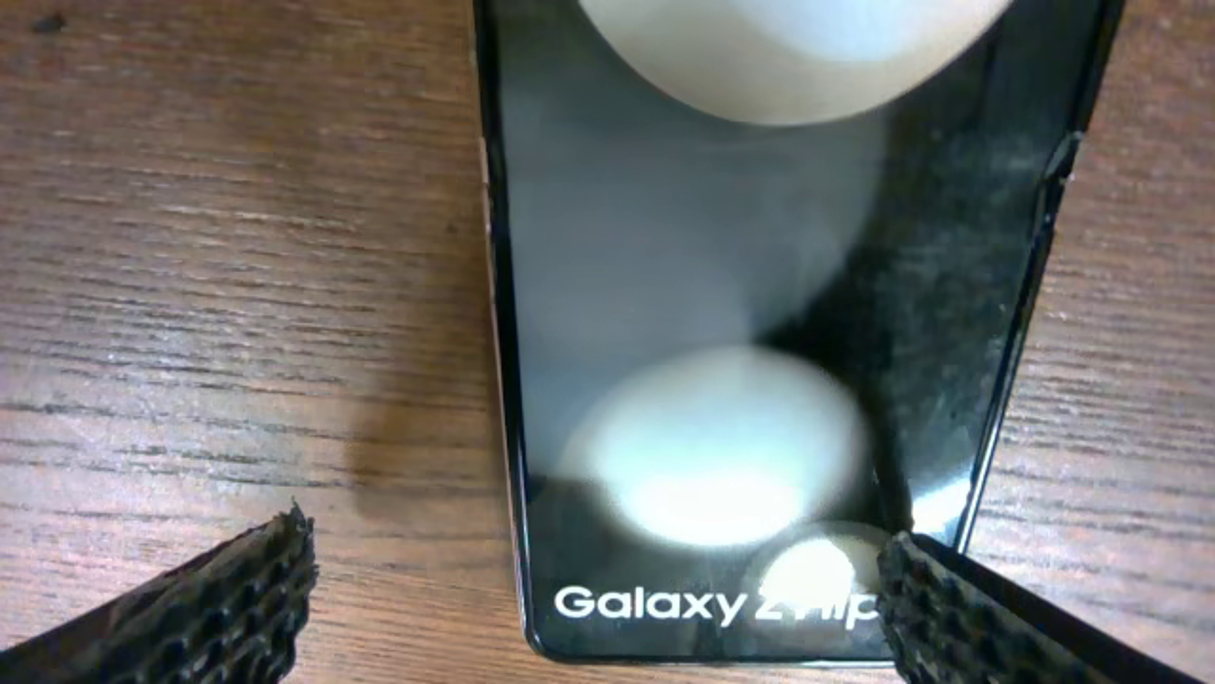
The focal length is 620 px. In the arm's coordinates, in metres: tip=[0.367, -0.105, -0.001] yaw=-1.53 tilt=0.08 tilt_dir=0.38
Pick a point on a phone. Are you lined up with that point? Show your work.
Phone: pixel (769, 247)
Spot straight below the gripper: (603, 538)
Offset right in the image ~ 0.022 m
Offset up in the image ~ 0.048 m
Image right, in the arm's axes = (cos(yaw), sin(yaw)) = (cos(-1.53), sin(-1.53)) = (0.041, -0.999)
Image up, in the arm's axes = (-sin(yaw), cos(yaw)) = (0.999, 0.041)
Move = offset right * image right + offset up * image up = 0.022 * (0.041, -0.999) + 0.048 * (0.999, 0.041) = (0.049, -0.020) m
Goal = tip + move = (0.367, -0.105) + (0.049, -0.020) = (0.416, -0.125) m
Length of the move = sqrt(0.049**2 + (-0.020)**2) = 0.053 m
Lined up (within 0.02 m)? 0.053 >= 0.02, so no
